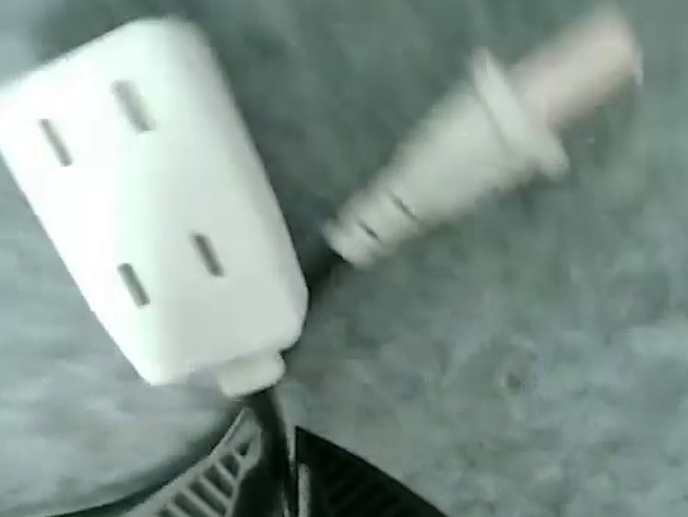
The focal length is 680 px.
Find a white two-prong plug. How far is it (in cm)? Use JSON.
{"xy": [475, 142], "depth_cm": 9.5}
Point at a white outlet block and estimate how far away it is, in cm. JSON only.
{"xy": [152, 200], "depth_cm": 9.1}
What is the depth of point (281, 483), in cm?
11.9
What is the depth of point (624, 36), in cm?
8.8
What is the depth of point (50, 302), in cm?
11.0
